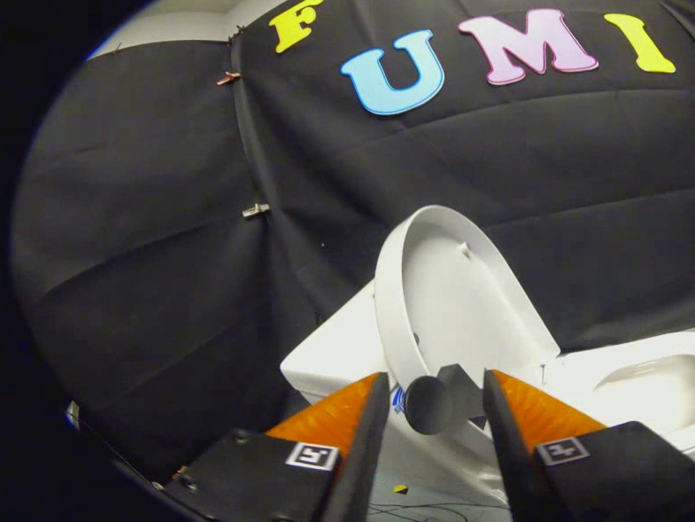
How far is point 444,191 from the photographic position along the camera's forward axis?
2.659 ft

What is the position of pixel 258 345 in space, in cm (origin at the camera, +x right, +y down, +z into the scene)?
(-38.3, 37.8, 110.4)

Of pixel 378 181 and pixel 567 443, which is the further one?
pixel 378 181

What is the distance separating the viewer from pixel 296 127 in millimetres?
1003

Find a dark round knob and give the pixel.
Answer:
(428, 403)

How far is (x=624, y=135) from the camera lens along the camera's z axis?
0.443 metres

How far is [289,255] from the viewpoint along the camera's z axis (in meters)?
1.208

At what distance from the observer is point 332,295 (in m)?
1.223

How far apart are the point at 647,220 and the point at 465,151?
2.019ft

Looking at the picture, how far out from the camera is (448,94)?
68.2cm

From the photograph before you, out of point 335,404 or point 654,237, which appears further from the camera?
point 654,237

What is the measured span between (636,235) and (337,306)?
1.159 metres

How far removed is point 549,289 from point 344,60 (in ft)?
3.802

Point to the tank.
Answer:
(330, 354)

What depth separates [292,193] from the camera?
1.121 metres

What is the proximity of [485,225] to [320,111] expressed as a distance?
0.740m

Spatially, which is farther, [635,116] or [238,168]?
[238,168]

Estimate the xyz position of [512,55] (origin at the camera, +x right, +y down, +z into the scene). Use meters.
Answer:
(0.404, -0.698, 0.532)

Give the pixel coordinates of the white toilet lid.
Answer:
[453,301]

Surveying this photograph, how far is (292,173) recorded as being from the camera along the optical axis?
1.086 metres
